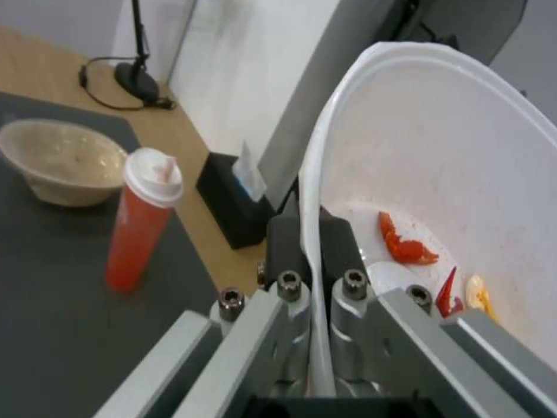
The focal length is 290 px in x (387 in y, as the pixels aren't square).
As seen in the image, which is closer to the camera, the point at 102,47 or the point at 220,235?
the point at 220,235

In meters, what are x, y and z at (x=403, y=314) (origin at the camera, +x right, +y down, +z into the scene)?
(0.031, 0.020, 0.072)

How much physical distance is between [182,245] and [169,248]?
32 mm

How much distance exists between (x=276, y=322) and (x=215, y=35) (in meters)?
1.069

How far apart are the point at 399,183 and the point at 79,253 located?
1.736 ft

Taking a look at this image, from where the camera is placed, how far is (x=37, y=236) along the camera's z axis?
474mm

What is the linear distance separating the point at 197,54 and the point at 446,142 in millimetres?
1042

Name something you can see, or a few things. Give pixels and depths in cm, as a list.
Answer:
- white bowl (467, 168): 20.4 cm

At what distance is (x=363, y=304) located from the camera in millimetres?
87

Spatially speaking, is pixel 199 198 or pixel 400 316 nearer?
pixel 400 316

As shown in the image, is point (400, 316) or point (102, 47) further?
point (102, 47)

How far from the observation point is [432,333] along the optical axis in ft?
0.222

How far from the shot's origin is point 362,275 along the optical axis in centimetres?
9.1

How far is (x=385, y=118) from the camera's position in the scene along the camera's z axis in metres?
0.190

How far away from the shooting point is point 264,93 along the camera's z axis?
2.906ft

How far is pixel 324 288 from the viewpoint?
99 mm

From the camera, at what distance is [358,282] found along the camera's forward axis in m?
0.089

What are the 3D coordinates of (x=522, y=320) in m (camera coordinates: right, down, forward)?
(0.168, 0.058, 0.197)
